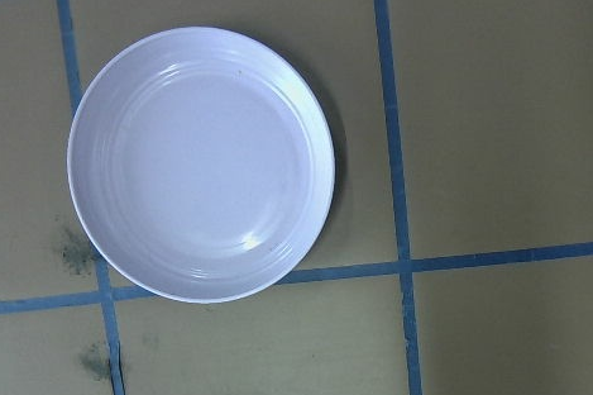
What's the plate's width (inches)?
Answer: Best guess: 7.8 in.
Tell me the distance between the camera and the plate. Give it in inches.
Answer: Close to 17.8 in.
